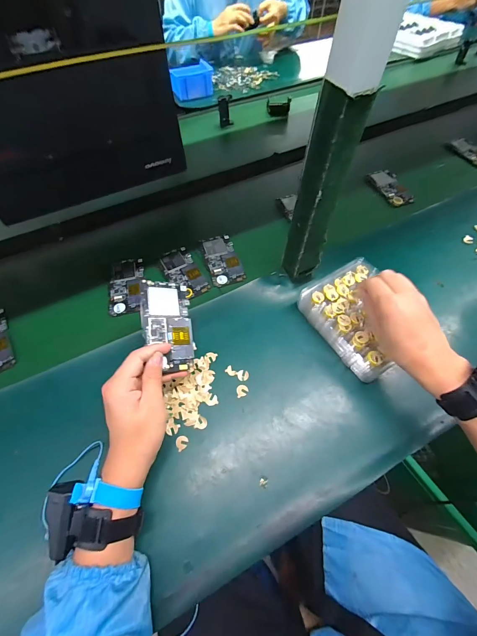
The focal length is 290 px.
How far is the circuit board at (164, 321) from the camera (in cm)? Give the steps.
Opposite edges: (159, 282), (172, 373)
Actual size ≈ 12.6 cm
Size in the image = sqrt((172 - 159)^2 + (373 - 282)^2) = 92 px
Depth = focal length * actual size / size in the image = 290 * 12.6 / 92 = 39.7 cm
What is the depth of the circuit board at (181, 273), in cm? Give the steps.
Opposite edges: (169, 252), (197, 296)
Actual size ≈ 10.0 cm
Size in the image = sqrt((197 - 169)^2 + (296 - 252)^2) = 52 px
Depth = focal length * actual size / size in the image = 290 * 10.0 / 52 = 55.8 cm
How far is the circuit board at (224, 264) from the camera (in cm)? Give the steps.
Opposite edges: (214, 237), (232, 284)
Actual size ≈ 9.9 cm
Size in the image = sqrt((232 - 214)^2 + (284 - 237)^2) = 50 px
Depth = focal length * actual size / size in the image = 290 * 9.9 / 50 = 57.4 cm
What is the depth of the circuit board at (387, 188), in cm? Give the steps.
Opposite edges: (375, 171), (406, 205)
Actual size ≈ 11.0 cm
Size in the image = sqrt((406 - 375)^2 + (205 - 171)^2) = 46 px
Depth = focal length * actual size / size in the image = 290 * 11.0 / 46 = 69.3 cm
